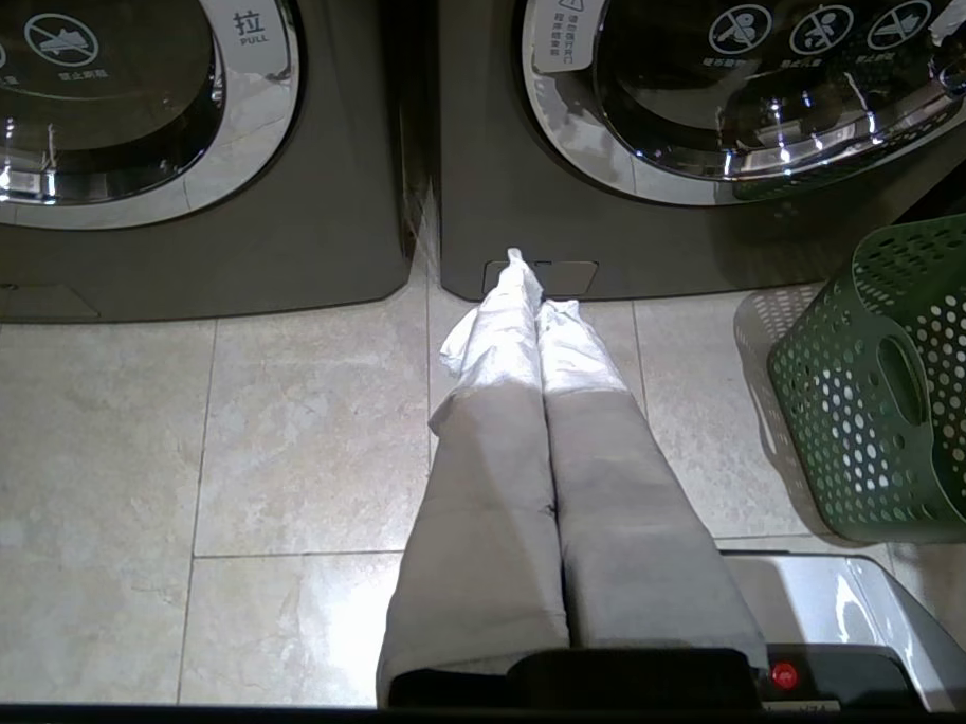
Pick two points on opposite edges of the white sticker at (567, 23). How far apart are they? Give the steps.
True size ≈ 5.4 cm
Endpoints: (534, 21), (597, 25)
Size in pixels = √((597 - 534)² + (25 - 21)²) = 63 px
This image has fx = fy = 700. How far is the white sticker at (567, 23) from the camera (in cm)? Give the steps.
Distance = focal length × true size / size in pixels = 700 × 5.4 / 63 = 60.0 cm
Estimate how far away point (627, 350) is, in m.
1.12
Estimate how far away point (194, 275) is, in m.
0.97
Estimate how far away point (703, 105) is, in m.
0.72
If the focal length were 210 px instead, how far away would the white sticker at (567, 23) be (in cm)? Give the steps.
Distance = focal length × true size / size in pixels = 210 × 5.4 / 63 = 18.0 cm
